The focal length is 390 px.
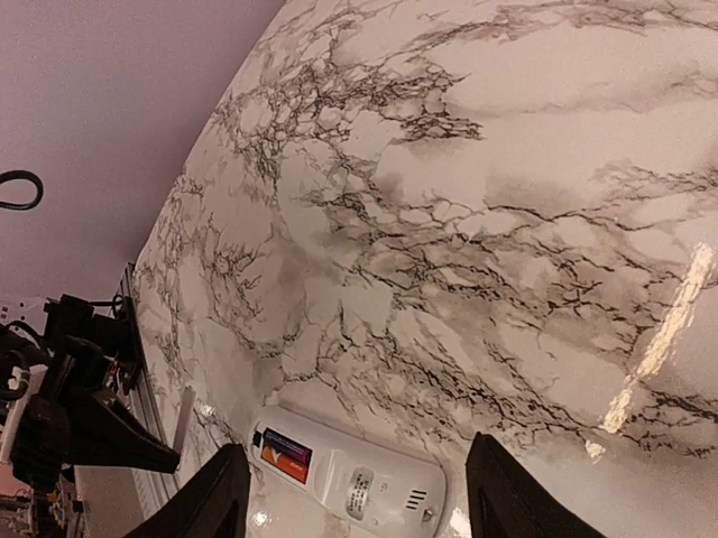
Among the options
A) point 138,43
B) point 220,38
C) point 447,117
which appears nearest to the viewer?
point 447,117

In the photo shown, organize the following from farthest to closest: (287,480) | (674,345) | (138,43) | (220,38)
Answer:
(220,38) > (138,43) > (287,480) > (674,345)

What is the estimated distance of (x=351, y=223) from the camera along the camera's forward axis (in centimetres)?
26.1

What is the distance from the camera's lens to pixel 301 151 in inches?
13.41

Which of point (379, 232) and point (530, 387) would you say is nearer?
point (530, 387)

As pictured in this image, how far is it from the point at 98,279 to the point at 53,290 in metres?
0.11

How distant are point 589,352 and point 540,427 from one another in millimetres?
37

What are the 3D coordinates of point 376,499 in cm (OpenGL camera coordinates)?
(1.2, -10.7, -15.6)

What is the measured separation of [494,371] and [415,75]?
21.8 cm

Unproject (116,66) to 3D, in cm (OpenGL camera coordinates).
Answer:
(-41.7, 35.5, -53.8)

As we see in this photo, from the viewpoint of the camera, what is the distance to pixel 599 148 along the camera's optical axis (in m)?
0.15

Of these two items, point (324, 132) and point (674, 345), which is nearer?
point (674, 345)

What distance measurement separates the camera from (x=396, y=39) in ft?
0.98

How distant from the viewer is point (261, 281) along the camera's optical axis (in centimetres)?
31.6

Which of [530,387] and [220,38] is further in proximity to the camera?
[220,38]

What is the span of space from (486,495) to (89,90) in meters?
0.76

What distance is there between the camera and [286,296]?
286 mm

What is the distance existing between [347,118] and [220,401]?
0.26m

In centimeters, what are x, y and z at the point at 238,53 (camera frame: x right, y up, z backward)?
(-21.6, 41.1, -64.7)

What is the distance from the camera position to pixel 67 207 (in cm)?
58.8

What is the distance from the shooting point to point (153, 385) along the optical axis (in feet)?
1.41

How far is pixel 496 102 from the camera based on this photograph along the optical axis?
0.676 ft

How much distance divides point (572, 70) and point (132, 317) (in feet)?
2.12
